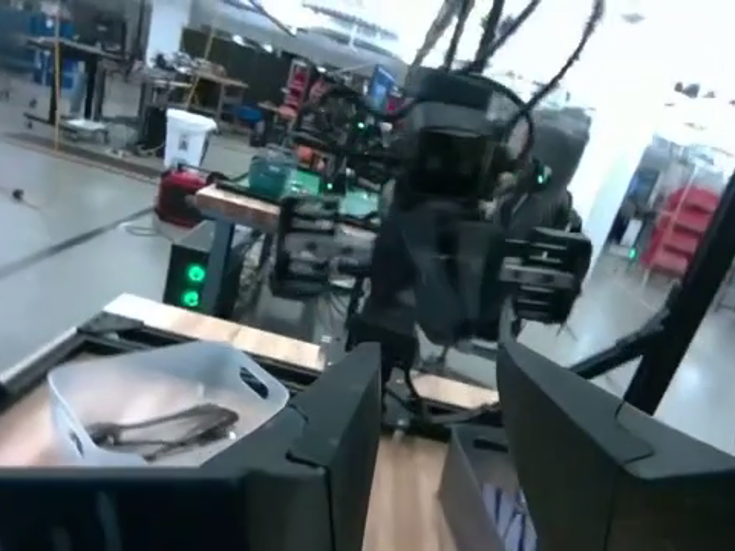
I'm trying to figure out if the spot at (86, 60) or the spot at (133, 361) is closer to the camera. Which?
The spot at (133, 361)
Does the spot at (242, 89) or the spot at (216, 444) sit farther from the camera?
The spot at (242, 89)
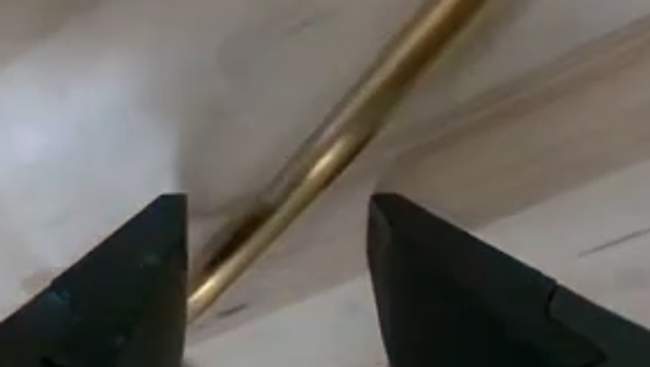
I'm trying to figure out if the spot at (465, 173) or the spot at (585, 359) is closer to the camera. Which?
The spot at (585, 359)
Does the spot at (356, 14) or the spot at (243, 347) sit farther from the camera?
The spot at (243, 347)
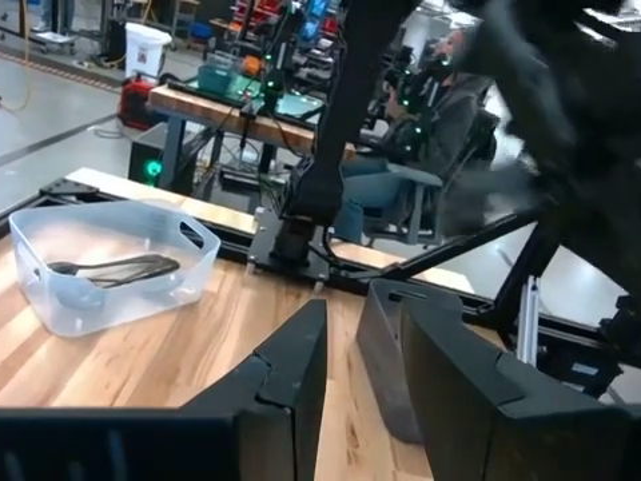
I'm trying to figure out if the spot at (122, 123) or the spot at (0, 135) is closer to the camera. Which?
The spot at (0, 135)
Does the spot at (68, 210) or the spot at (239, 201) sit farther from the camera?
The spot at (239, 201)
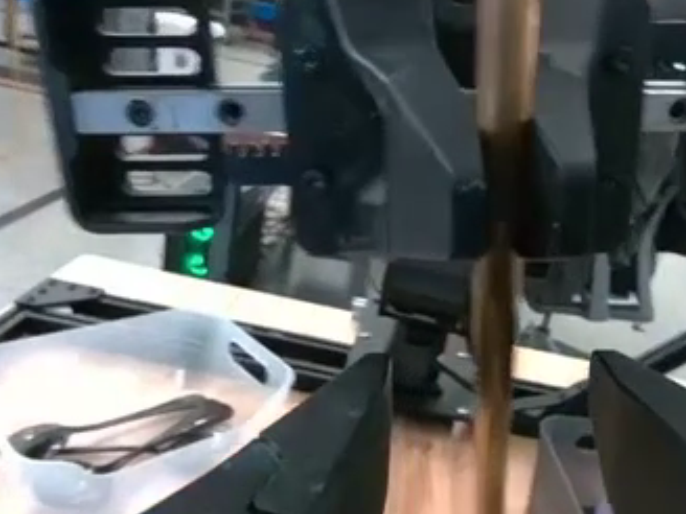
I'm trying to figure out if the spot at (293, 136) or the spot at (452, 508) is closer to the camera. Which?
The spot at (293, 136)
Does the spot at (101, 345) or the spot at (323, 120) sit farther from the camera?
The spot at (101, 345)
